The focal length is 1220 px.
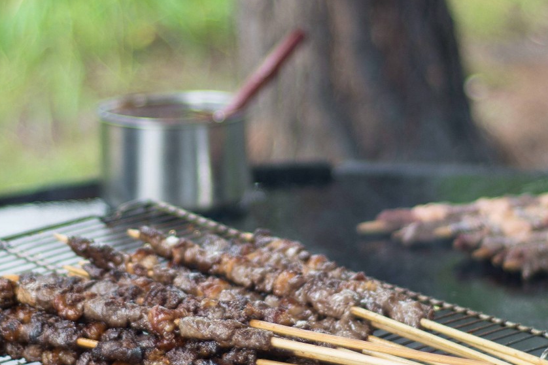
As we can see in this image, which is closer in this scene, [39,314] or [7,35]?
[39,314]

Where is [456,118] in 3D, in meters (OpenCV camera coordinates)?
(0.93, -0.33, 6.28)

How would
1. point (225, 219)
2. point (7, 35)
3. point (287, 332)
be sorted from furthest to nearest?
1. point (7, 35)
2. point (225, 219)
3. point (287, 332)

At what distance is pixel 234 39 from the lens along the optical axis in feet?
32.6

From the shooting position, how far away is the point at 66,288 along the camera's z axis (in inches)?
108

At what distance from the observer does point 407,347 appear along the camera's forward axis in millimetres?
2669

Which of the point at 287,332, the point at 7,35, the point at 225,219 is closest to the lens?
the point at 287,332

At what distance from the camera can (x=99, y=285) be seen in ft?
9.12

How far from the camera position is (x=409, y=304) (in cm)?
263

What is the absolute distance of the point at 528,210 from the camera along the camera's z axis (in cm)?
397

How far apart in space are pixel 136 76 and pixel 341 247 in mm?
5607

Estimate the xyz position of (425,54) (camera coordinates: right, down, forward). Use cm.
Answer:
(76, -64, 614)

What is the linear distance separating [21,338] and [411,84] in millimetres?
3829

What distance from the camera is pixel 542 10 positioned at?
36.9 ft

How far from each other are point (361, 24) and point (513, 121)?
10.5 feet

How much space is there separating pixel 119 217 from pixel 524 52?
7366 mm

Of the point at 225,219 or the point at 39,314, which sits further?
the point at 225,219

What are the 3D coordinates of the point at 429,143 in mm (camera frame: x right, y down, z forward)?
(785, -201, 6224)

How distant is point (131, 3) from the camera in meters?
9.70

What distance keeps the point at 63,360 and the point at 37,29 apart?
269 inches

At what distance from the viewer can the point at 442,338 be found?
261 cm

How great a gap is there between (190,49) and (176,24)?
0.25m

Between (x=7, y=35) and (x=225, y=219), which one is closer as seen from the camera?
(x=225, y=219)
